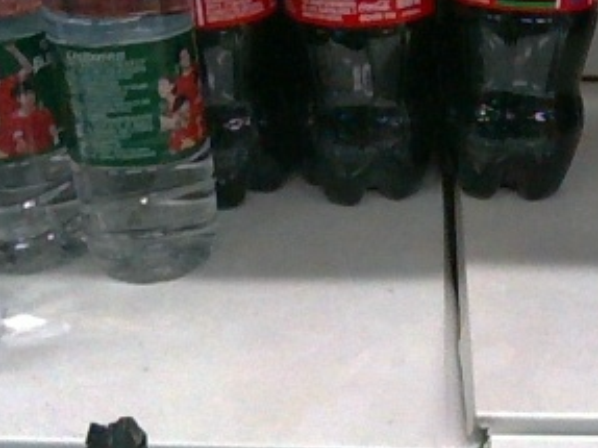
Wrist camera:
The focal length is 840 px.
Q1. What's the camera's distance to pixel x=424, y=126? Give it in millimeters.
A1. About 446 millimeters

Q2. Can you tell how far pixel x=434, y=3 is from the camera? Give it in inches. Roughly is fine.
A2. About 16 inches

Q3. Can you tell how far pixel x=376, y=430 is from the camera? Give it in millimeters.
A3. About 311 millimeters

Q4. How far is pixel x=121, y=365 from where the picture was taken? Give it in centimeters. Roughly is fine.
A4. About 35 centimeters

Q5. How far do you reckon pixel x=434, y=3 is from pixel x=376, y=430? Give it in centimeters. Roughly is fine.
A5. About 22 centimeters

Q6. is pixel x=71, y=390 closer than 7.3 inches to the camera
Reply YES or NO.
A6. NO

